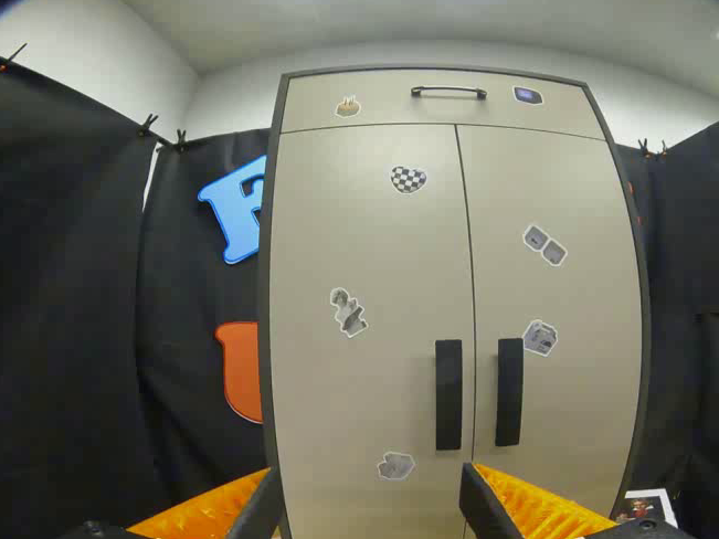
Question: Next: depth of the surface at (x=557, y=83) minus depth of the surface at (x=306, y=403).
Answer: 6.1 centimeters

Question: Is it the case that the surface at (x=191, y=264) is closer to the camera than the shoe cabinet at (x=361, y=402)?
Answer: no

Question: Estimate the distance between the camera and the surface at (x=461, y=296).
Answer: 40.4 centimeters

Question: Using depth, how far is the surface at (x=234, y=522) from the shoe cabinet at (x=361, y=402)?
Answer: 32.2 centimeters

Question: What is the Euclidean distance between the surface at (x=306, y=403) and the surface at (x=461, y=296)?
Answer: 23.7 centimeters

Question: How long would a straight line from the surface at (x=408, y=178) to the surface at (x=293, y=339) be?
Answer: 27.0 centimeters

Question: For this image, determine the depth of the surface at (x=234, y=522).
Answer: 8.0 centimeters

